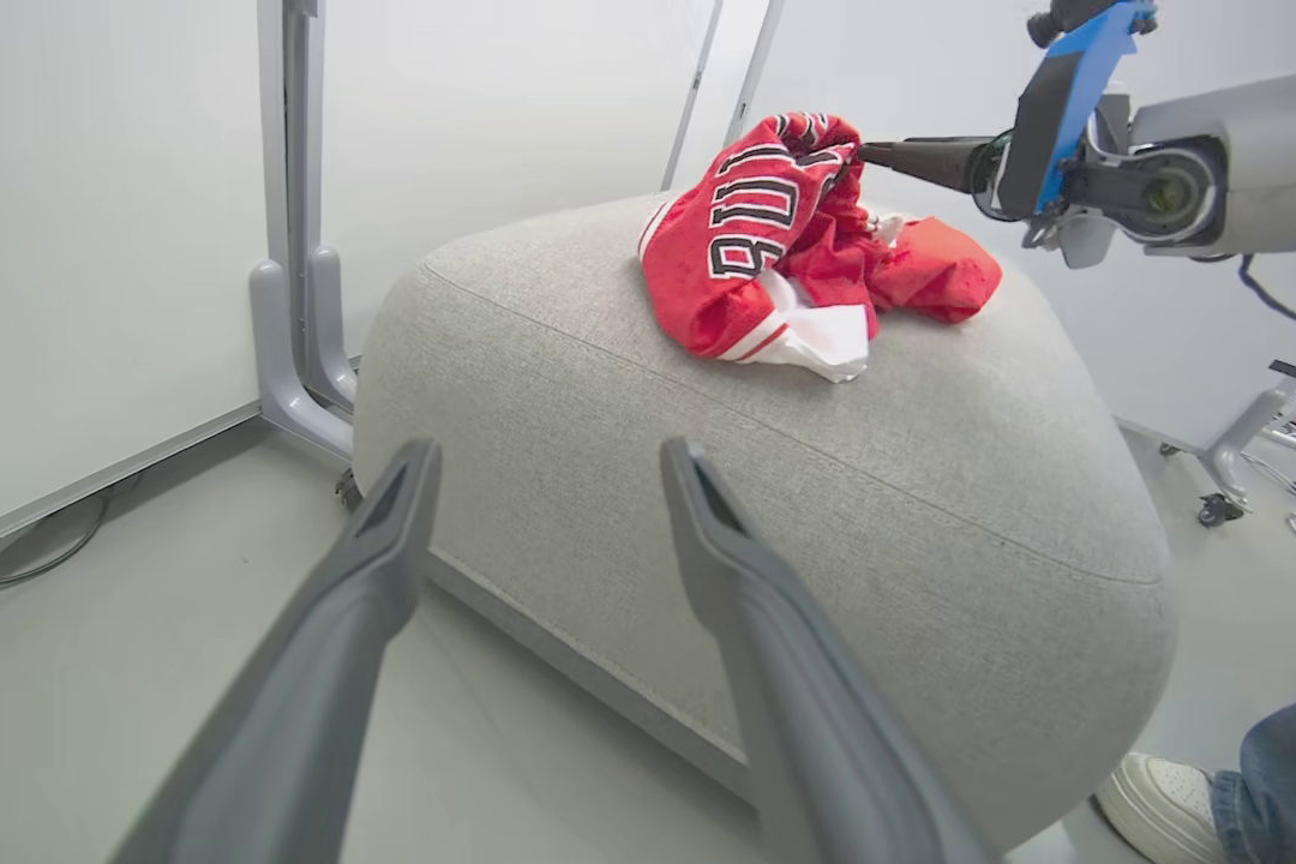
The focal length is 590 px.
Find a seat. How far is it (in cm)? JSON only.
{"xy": [942, 456], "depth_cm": 30.9}
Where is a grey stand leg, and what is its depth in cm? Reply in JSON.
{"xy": [271, 334], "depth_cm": 64.2}
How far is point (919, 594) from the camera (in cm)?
29.1
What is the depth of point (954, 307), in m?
0.434
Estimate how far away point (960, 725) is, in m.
0.294
